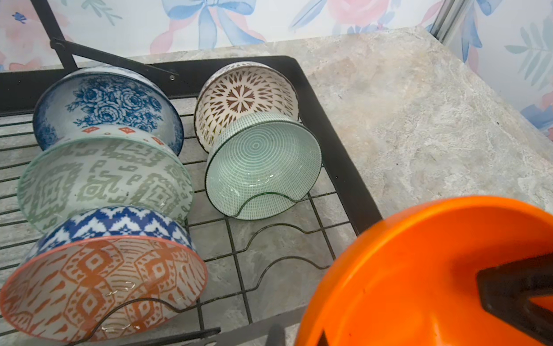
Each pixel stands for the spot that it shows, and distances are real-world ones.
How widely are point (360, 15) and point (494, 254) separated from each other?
22.07 inches

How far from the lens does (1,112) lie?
0.332 m

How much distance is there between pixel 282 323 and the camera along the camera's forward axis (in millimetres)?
223

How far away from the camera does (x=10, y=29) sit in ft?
1.296

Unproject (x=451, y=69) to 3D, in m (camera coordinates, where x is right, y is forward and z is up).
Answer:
(0.339, 0.552, 0.187)

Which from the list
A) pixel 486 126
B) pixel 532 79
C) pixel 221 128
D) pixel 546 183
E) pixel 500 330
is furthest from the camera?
pixel 532 79

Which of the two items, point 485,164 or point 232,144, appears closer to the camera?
point 232,144

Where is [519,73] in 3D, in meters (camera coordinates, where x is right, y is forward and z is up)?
(0.462, 0.537, 0.177)

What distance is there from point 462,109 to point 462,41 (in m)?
0.244

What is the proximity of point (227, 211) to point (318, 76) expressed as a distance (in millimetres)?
292

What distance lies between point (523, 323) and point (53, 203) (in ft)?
1.009

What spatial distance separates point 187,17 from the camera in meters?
0.460

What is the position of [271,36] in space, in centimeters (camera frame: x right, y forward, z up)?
(-0.7, 52.9, 22.7)

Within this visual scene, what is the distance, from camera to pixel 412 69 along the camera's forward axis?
0.533 meters

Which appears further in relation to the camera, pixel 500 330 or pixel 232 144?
pixel 232 144

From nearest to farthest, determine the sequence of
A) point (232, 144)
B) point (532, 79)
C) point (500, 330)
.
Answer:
1. point (500, 330)
2. point (232, 144)
3. point (532, 79)

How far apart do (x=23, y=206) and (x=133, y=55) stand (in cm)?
31.1

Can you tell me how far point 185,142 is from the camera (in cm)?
37.3

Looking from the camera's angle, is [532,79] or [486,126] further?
[532,79]

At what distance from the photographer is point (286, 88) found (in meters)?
0.321

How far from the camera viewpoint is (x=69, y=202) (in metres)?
0.266

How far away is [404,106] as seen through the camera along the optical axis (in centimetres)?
46.9

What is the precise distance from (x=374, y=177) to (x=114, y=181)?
0.291 m
